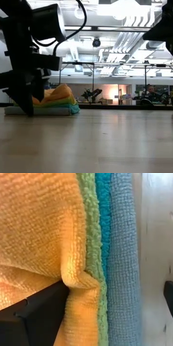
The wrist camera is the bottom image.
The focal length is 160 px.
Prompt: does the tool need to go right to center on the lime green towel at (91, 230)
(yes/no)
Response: No.

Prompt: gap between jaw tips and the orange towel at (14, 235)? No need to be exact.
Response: 7 cm.

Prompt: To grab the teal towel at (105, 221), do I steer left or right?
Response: Left.

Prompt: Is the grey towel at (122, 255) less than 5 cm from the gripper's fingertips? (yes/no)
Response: Yes.

